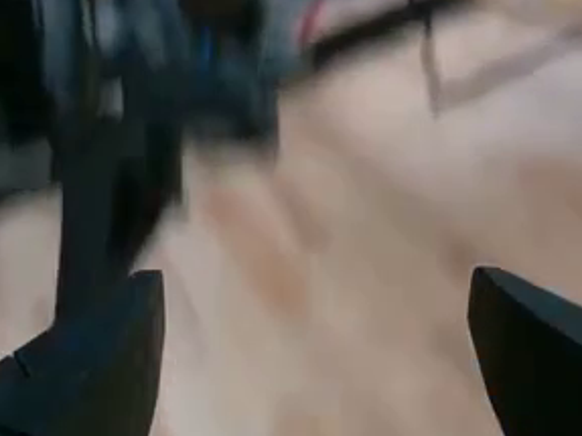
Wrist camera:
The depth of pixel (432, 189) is 56.8 cm.
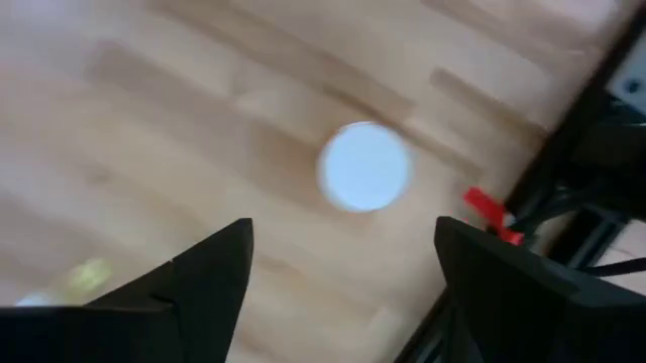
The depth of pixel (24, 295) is 26.5 cm.
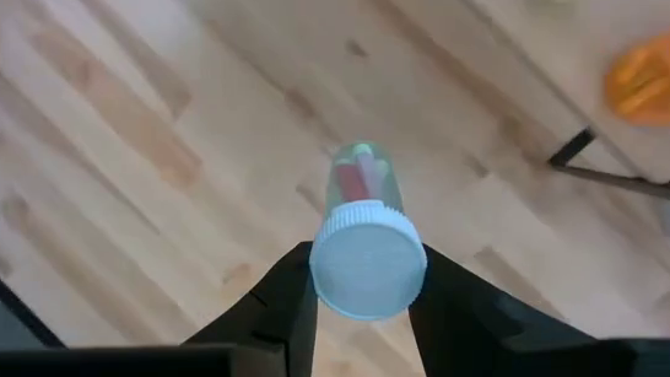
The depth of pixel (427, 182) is 34.8 cm.
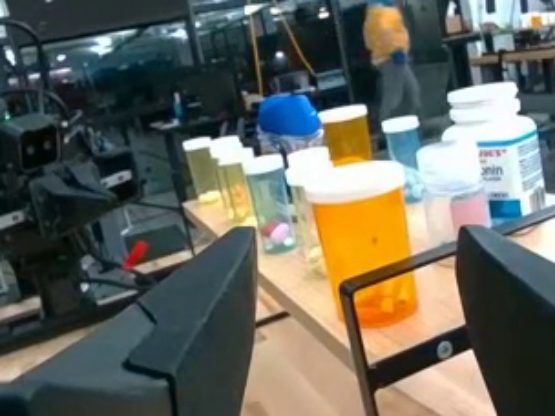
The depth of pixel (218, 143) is 54.7 cm.
